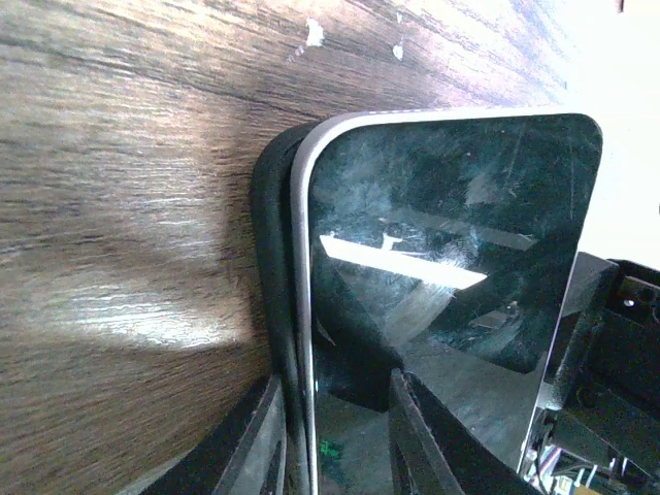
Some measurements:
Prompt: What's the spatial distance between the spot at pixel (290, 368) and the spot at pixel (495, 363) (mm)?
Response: 75 millimetres

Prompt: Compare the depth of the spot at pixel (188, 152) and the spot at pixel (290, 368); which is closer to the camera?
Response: the spot at pixel (188, 152)

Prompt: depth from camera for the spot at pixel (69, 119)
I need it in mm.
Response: 55 millimetres

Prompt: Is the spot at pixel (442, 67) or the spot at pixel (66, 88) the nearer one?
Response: the spot at pixel (66, 88)

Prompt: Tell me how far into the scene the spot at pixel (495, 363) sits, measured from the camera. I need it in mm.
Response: 132 millimetres

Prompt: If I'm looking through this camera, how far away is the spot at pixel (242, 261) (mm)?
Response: 83 millimetres

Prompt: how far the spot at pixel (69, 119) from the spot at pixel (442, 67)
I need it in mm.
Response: 110 millimetres

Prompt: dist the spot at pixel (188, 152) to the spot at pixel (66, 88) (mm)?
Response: 19 millimetres

